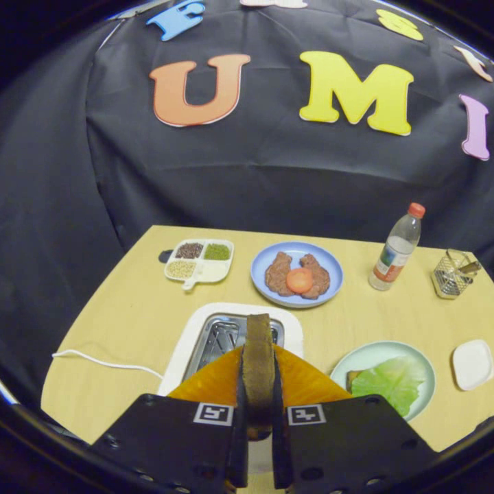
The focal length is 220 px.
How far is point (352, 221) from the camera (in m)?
0.722
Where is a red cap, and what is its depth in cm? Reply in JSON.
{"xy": [414, 210], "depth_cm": 33.6}
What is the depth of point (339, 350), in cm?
33.9
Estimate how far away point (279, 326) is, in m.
0.214
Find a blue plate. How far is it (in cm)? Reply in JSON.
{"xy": [296, 249], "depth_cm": 55.6}
